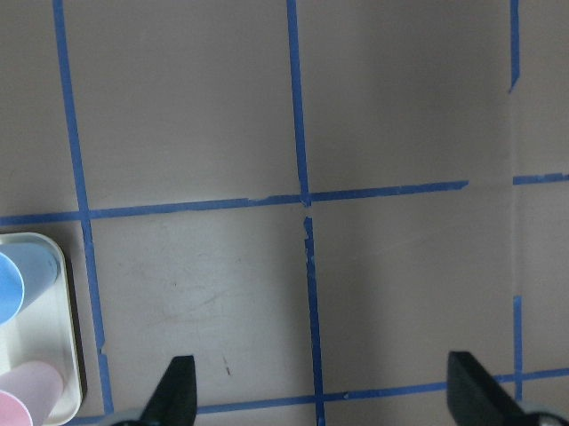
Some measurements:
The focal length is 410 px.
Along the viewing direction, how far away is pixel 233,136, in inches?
I'd say 17.5 inches.
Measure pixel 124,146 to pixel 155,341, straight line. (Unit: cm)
Straight line: 21.9 centimeters.
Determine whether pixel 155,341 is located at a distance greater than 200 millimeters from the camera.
Yep.
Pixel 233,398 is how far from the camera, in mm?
Around 478 millimeters.
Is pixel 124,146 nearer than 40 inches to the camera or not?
Yep.
